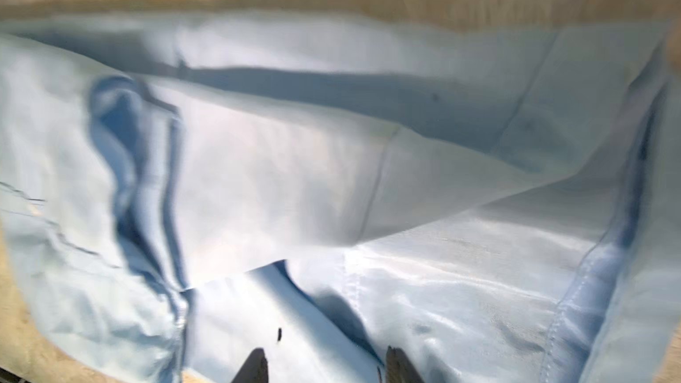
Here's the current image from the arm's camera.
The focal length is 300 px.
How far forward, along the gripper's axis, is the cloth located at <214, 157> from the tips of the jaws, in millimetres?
74 mm from the fingertips.
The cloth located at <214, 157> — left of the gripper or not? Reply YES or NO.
YES.
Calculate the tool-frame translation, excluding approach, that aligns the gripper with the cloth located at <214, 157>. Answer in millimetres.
It's 51 mm to the left and 38 mm up.
